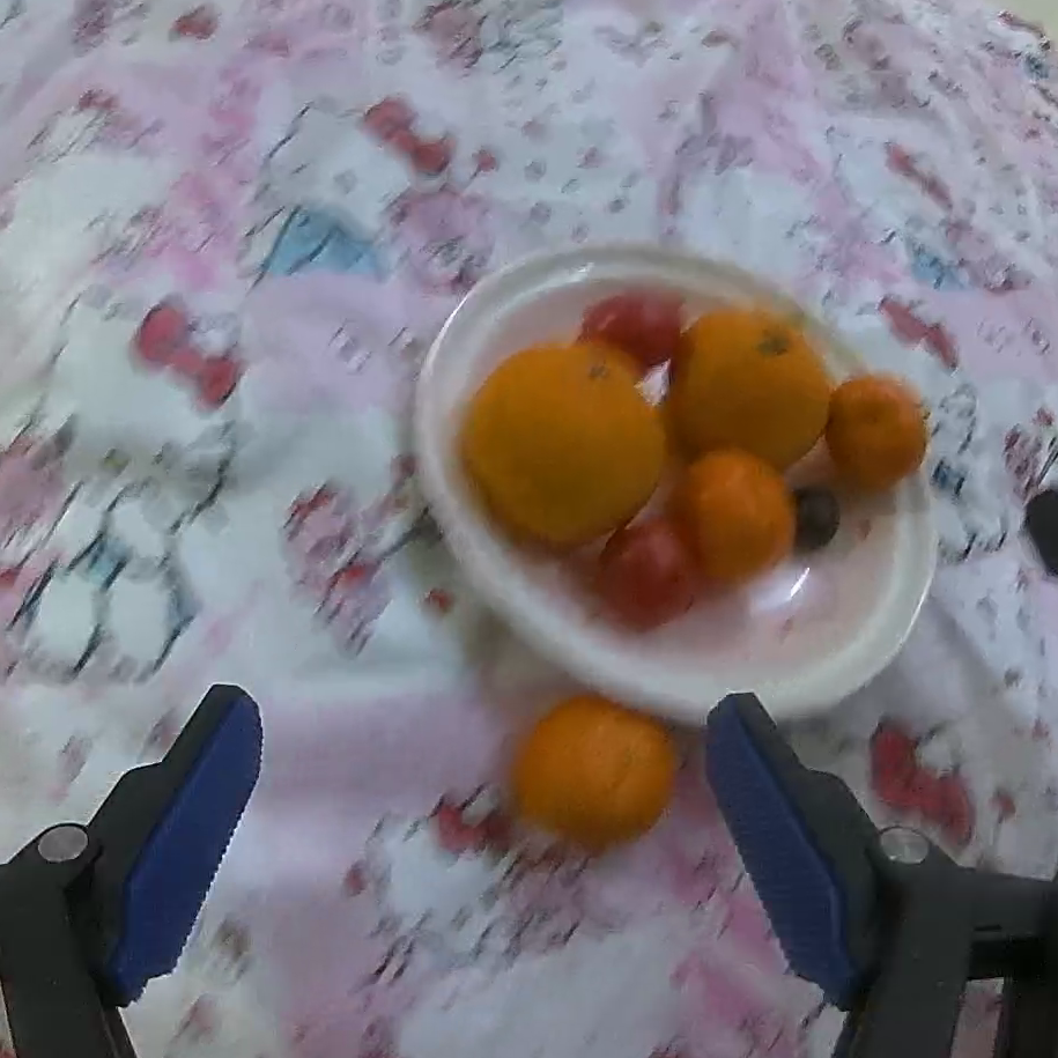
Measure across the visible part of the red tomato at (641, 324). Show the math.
Actual span ≈ 3.3 cm
Edges: (592, 305), (678, 339)
Span in the image = √((678 - 592)² + (339 - 305)²) = 92 px
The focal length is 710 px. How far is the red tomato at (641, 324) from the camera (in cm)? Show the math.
Distance from the camera = focal length · actual span / span in the image = 710 · 3.3 / 92 = 25.5 cm
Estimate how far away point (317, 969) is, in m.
0.161
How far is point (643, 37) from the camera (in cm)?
37.5
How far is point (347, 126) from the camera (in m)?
0.298
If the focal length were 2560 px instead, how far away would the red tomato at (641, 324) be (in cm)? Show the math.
Distance from the camera = focal length · actual span / span in the image = 2560 · 3.3 / 92 = 91.8 cm
